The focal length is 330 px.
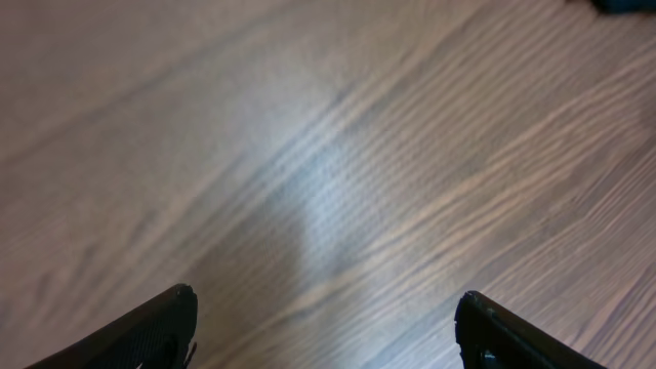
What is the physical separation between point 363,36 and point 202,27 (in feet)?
0.444

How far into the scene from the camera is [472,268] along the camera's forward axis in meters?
0.279

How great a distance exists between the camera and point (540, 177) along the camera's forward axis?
29.6 cm

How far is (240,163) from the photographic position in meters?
0.265

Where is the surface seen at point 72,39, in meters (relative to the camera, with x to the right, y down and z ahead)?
(-0.202, -0.115, 0.259)

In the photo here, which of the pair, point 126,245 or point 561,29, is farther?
point 561,29

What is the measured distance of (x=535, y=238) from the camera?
289 millimetres

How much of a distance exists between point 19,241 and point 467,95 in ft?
1.223

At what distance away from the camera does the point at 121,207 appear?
0.251m

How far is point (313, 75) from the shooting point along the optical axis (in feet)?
0.919

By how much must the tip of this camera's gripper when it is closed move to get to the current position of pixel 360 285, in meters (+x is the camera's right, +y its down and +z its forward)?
(0.026, 0.046, 0.171)

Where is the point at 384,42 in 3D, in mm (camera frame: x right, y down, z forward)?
(49, -125, 291)

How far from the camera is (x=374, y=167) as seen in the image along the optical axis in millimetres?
278

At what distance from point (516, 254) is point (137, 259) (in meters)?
0.307

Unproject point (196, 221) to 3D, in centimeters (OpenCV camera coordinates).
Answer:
(-10.2, 2.8, 25.6)

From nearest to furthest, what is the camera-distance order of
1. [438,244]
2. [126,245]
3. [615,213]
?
[126,245] → [438,244] → [615,213]

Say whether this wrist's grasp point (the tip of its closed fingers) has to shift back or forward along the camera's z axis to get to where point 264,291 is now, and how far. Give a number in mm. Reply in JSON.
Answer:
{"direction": "forward", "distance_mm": 162}

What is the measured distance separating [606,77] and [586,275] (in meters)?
0.188

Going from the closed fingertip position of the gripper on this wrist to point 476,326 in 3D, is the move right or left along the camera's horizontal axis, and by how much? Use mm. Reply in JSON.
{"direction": "right", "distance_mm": 38}

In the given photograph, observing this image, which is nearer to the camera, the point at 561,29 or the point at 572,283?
the point at 572,283

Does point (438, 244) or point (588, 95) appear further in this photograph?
point (588, 95)

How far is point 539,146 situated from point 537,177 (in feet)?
0.096

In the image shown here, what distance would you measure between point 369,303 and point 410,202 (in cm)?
8.9

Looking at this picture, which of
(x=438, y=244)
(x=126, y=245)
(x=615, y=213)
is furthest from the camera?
(x=615, y=213)

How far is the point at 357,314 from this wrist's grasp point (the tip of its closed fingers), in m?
0.183

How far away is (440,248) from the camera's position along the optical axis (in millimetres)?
278

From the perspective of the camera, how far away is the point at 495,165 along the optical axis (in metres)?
0.292
